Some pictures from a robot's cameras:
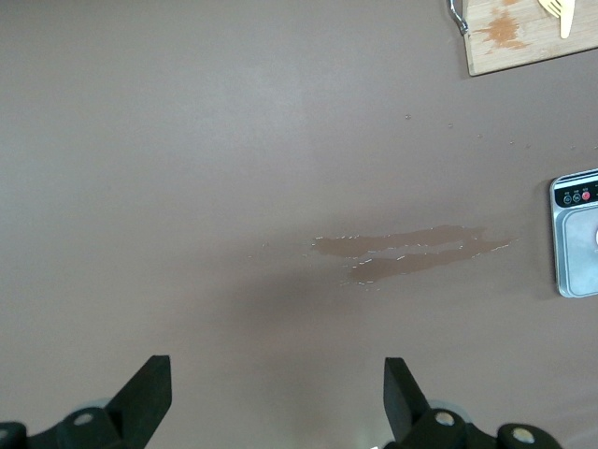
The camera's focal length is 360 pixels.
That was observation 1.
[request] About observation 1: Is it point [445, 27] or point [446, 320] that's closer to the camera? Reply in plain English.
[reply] That would be point [445, 27].
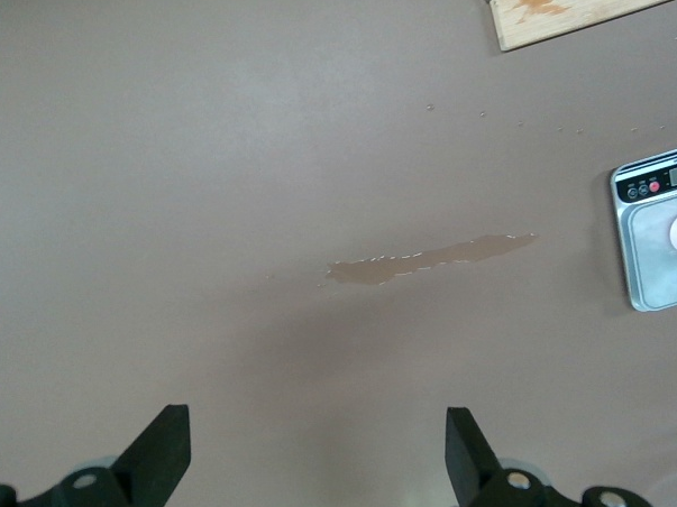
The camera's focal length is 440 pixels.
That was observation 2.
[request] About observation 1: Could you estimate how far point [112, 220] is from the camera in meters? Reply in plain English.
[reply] Somewhere near 0.563 meters.
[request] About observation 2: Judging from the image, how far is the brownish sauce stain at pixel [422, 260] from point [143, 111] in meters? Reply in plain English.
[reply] About 0.393 meters.
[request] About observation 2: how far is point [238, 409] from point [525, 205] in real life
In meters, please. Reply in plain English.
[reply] approx 0.477 meters
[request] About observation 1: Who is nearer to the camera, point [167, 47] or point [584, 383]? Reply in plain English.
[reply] Point [167, 47] is the nearer one.
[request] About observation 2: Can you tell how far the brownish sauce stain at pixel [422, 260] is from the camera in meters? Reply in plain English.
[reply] Approximately 0.573 meters.
